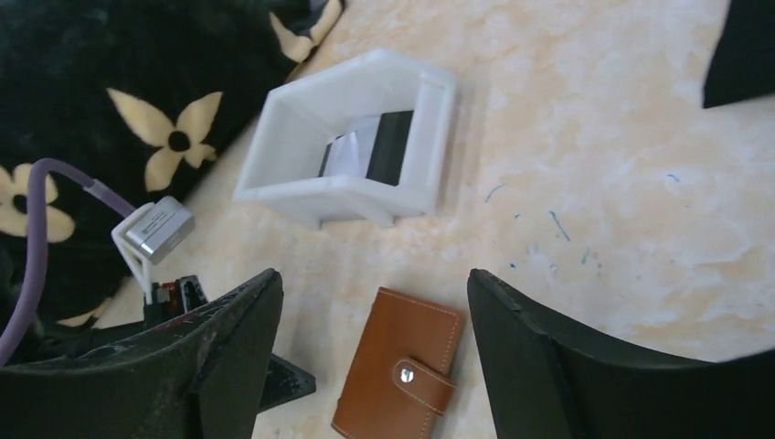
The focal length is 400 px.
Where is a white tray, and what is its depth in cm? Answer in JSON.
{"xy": [274, 114], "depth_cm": 37.8}
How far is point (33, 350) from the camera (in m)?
0.221
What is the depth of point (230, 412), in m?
0.098
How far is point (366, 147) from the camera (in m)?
0.359
